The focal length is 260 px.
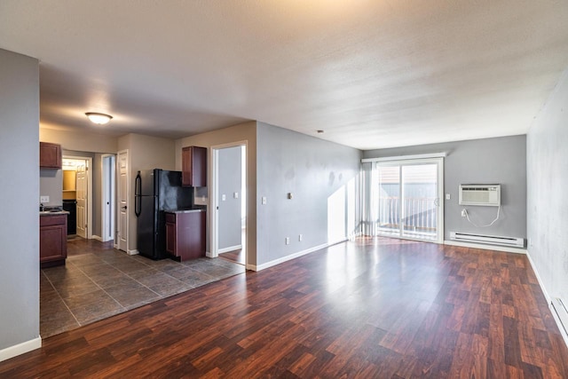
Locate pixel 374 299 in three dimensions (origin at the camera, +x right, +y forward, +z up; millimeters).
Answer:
(1078, 3164, -1318)

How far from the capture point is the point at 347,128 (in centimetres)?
477

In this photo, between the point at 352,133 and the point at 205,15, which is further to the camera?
the point at 352,133

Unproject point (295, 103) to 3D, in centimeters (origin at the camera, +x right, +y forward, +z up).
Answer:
(15, 335, 109)

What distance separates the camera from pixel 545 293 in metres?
3.22

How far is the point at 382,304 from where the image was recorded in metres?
3.02

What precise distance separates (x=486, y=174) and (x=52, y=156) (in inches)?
336

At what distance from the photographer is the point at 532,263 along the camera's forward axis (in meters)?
4.46

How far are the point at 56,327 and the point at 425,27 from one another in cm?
398

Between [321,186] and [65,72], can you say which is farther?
[321,186]

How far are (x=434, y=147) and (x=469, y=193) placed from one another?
4.27ft

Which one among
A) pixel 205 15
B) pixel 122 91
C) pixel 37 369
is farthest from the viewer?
pixel 122 91

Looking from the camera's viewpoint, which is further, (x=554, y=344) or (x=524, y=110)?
(x=524, y=110)

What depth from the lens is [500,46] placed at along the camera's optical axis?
6.48 feet

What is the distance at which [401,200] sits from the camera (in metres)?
6.82

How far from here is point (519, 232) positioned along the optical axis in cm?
531

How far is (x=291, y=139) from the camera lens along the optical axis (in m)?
4.95

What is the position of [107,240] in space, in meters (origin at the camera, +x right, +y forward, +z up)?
(-4.39, 6.59, -1.26)

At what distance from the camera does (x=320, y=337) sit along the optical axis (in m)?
2.37

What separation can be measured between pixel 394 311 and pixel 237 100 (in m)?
3.02

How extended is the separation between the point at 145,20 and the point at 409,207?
663 cm

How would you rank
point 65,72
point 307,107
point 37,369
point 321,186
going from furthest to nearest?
point 321,186 > point 307,107 > point 65,72 > point 37,369

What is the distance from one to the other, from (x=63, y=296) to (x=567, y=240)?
5313 millimetres
